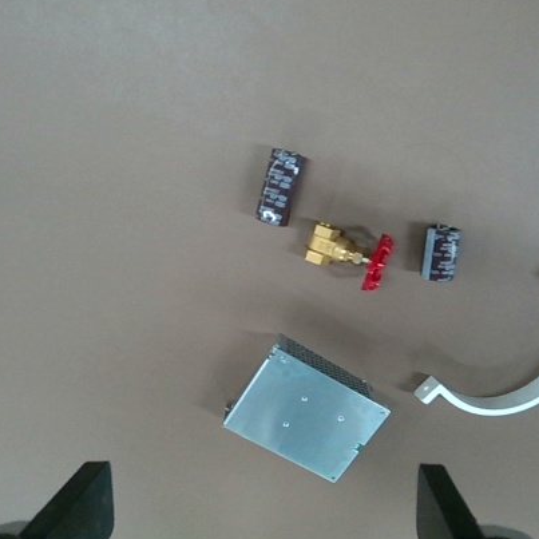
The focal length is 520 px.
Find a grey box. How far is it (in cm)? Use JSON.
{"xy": [306, 411], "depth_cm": 49.2}
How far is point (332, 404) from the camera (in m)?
0.490
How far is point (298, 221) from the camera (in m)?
0.471
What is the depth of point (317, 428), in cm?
49.8
